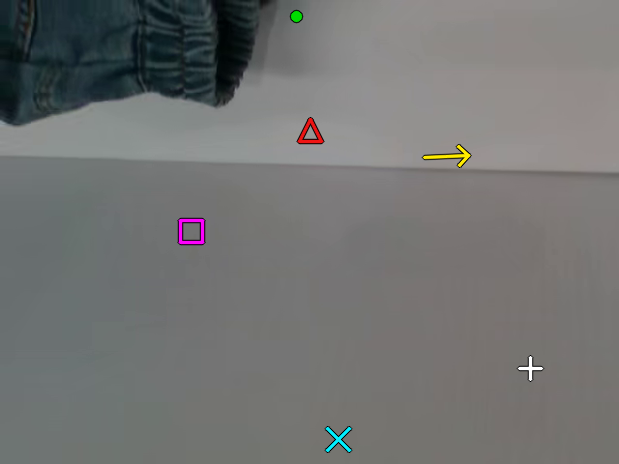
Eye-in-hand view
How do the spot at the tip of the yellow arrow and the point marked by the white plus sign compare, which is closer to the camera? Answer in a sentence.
The point marked by the white plus sign is closer to the camera.
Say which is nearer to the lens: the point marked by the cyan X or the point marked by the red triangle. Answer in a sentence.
The point marked by the cyan X is closest.
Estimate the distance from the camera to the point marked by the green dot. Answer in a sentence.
It's roughly 0.318 m from the lens.
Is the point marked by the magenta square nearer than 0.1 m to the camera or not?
No.
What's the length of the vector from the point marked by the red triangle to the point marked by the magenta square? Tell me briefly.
~0.099 m
